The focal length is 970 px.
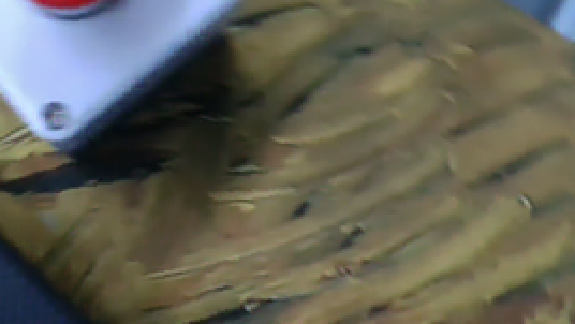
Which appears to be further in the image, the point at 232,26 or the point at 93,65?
the point at 232,26

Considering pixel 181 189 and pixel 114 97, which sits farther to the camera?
pixel 181 189

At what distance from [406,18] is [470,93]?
0.033 meters

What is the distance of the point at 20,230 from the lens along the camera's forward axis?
31.5 centimetres

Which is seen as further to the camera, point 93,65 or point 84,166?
point 84,166

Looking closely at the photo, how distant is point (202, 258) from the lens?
0.322m

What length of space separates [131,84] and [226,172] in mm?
74

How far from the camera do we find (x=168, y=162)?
323 millimetres

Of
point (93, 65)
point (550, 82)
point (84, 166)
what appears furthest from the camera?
point (550, 82)

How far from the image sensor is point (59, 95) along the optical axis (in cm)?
25.5

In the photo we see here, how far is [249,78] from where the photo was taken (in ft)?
1.079

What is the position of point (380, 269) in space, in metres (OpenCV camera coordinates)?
(0.031, 0.036, 0.329)

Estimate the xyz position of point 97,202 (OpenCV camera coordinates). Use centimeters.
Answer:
(-6.3, 1.4, 31.9)

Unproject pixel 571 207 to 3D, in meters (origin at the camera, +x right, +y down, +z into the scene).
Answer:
(0.094, 0.015, 0.340)

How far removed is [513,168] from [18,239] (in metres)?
0.168

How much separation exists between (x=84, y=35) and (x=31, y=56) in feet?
0.051

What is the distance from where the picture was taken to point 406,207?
1.090 feet

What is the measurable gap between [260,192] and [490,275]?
8.2 cm

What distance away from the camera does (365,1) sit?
1.100 feet

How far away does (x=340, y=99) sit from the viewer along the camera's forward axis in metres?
0.332

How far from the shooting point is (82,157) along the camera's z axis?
12.58 inches

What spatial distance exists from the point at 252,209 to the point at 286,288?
0.095 ft

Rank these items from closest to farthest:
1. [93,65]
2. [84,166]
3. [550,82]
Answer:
[93,65]
[84,166]
[550,82]
